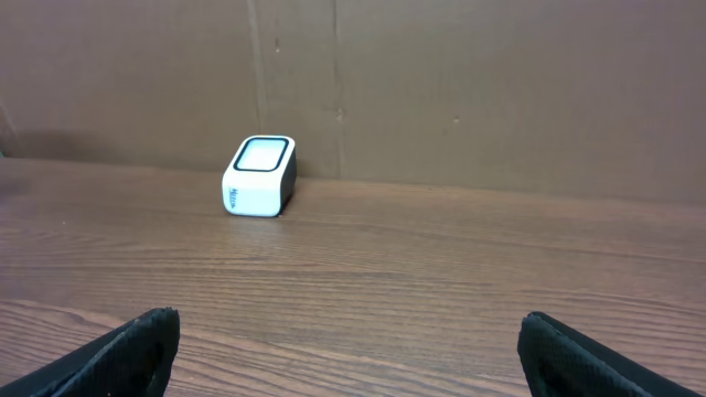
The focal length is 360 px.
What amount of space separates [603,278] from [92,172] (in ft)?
2.859

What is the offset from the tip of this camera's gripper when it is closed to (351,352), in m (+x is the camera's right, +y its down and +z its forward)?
(0.002, 0.099, 0.212)

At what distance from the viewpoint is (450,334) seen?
0.322 metres

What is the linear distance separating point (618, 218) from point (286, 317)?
1.570 feet

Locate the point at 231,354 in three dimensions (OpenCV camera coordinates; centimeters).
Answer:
(-10.2, 13.7, 30.7)

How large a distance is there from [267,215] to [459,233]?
10.73 inches

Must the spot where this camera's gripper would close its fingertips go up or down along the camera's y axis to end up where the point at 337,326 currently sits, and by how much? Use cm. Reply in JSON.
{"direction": "down", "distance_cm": 8.7}

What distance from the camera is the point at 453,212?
53.2 cm

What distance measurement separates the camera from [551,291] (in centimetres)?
37.0

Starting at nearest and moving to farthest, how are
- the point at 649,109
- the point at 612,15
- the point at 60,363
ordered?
1. the point at 60,363
2. the point at 612,15
3. the point at 649,109

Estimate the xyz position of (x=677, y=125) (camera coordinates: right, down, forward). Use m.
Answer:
(0.464, -0.100, 0.500)

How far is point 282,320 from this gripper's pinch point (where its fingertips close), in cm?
26.8

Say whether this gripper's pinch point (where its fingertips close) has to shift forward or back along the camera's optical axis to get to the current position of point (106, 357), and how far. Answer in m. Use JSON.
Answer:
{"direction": "back", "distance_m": 0.026}

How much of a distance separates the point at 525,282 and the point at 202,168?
0.611 m

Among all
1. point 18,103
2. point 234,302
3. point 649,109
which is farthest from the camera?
point 18,103

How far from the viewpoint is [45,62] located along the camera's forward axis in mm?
707

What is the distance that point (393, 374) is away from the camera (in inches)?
11.29

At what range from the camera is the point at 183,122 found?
2.259 ft

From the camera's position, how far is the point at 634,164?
0.534 m

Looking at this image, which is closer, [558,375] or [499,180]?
[558,375]

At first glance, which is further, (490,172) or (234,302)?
(490,172)

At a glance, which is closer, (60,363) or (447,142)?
(60,363)

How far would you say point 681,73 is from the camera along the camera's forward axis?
1.560ft

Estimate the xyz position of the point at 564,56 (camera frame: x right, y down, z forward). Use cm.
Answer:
(30.1, -19.6, 49.7)

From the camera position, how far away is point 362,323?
0.337 m

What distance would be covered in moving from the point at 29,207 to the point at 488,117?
74.7 cm

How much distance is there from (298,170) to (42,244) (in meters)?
0.389
